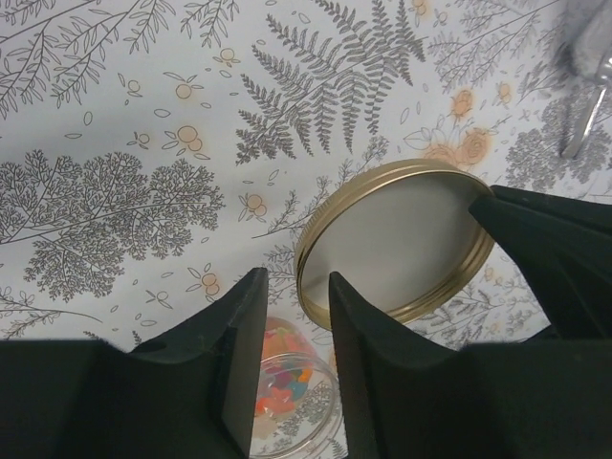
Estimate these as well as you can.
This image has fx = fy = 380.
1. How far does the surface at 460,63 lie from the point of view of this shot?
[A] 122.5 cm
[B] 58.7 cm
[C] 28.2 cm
[C]
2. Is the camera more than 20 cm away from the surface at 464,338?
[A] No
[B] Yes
[B]
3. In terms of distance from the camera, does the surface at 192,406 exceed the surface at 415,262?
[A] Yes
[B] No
[B]
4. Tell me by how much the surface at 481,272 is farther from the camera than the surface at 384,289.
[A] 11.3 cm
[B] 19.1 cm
[B]
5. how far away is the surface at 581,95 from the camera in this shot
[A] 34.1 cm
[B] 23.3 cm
[A]
